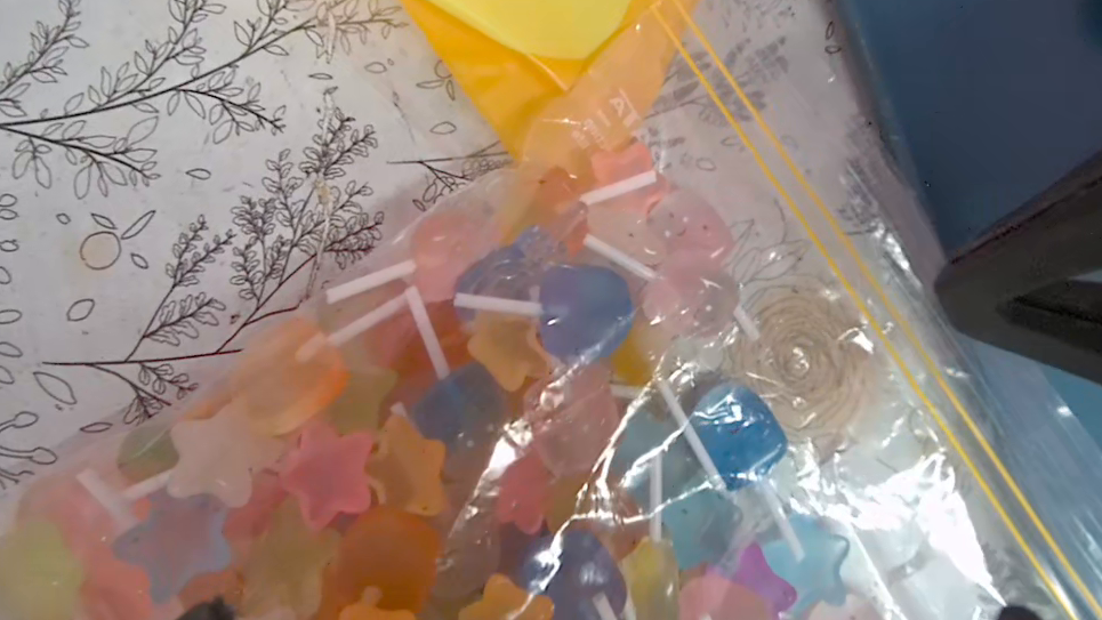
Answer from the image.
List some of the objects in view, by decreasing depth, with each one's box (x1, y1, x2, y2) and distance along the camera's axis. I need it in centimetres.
1. pink translucent bead: [649, 188, 734, 268], 19.6 cm
2. teal star bead: [763, 514, 850, 619], 18.1 cm
3. orange star bead: [468, 313, 550, 393], 17.2 cm
4. pink translucent bead: [525, 365, 622, 477], 17.2 cm
5. colorful star charm: [365, 410, 447, 517], 16.1 cm
6. colorful star charm: [280, 419, 376, 529], 15.9 cm
7. colorful star charm: [242, 504, 339, 618], 15.3 cm

